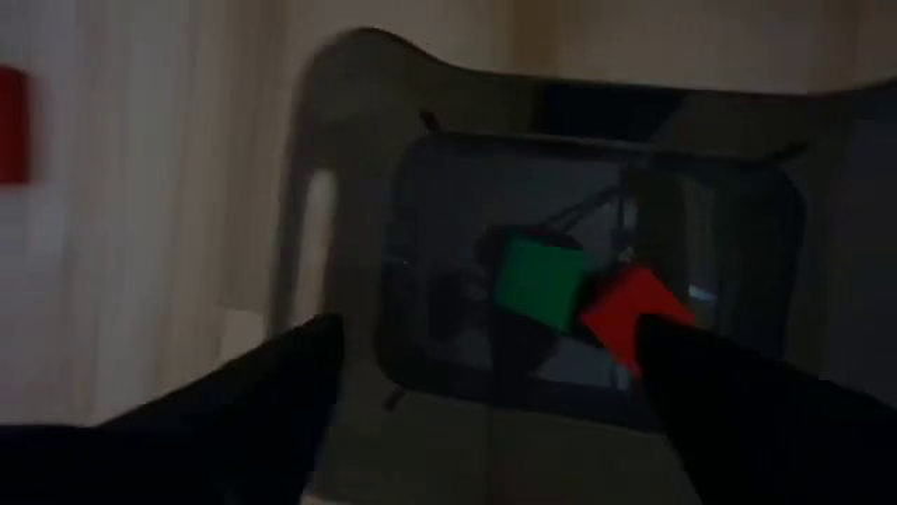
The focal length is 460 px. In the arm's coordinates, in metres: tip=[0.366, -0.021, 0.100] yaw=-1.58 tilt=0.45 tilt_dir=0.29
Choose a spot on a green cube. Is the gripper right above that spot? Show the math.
Green cube: at (543, 268)
Going straight down, the gripper lands at: (505, 315)
Offset right in the image: about 0.016 m
Offset up in the image: about 0.019 m
Image right, in the arm's axes = (cos(yaw), sin(yaw)) = (cos(-1.58), sin(-1.58)) = (-0.009, -1.000)
Image up, in the arm's axes = (-sin(yaw), cos(yaw)) = (1.000, -0.009)
Move = offset right * image right + offset up * image up = 0.016 * (-0.009, -1.000) + 0.019 * (1.000, -0.009) = (0.019, -0.016) m
New position = tip + move = (0.366, -0.021) + (0.019, -0.016) = (0.385, -0.037) m
Distance to move = sqrt(0.019^2 + (-0.016)^2) = 0.025 m
Lined up (within 0.02 m)? 0.025 >= 0.02, so no
